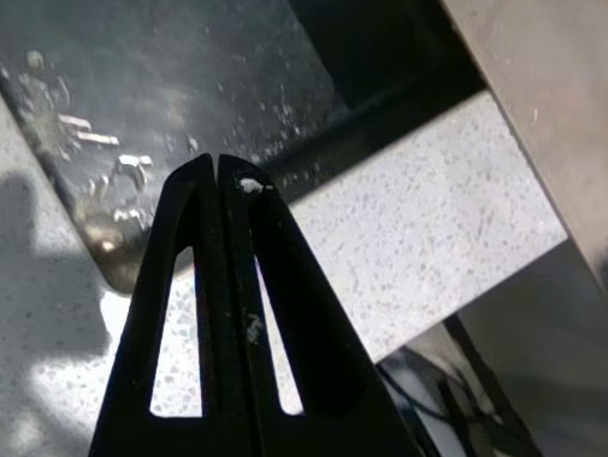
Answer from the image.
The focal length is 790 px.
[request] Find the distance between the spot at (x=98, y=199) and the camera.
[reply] 62.8 centimetres
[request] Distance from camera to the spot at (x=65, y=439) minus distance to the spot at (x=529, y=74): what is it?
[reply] -10.7 centimetres
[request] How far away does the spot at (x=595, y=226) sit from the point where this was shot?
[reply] 50.5 centimetres
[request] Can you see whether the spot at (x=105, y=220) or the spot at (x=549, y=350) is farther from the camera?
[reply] the spot at (x=549, y=350)
